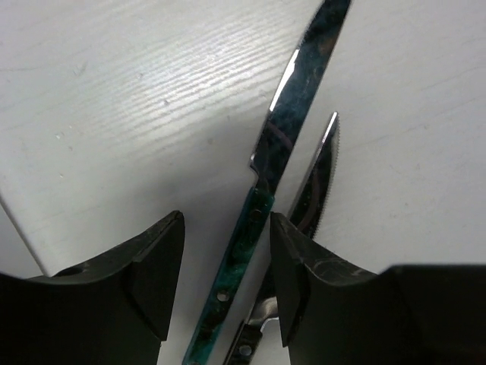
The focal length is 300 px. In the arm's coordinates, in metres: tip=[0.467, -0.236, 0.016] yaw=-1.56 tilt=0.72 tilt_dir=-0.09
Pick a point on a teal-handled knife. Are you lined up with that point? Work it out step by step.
Teal-handled knife: at (306, 68)
Going straight down, the gripper lands at: (226, 217)
Offset right in the picture ≈ 0.037 m
Offset up in the picture ≈ 0.072 m
Picture right, in the arm's axes = (cos(yaw), sin(yaw)) = (cos(-1.56), sin(-1.56)) = (0.011, -1.000)
Picture up, in the arm's axes = (-sin(yaw), cos(yaw)) = (1.000, 0.011)
Move = offset right * picture right + offset up * picture up = 0.037 * (0.011, -1.000) + 0.072 * (1.000, 0.011) = (0.072, -0.036) m
Target = tip + move = (0.467, -0.236) + (0.072, -0.036) = (0.539, -0.272) m
Distance to move = sqrt(0.072^2 + (-0.036)^2) = 0.080 m
Lined up (within 0.02 m)? 0.080 >= 0.02, so no
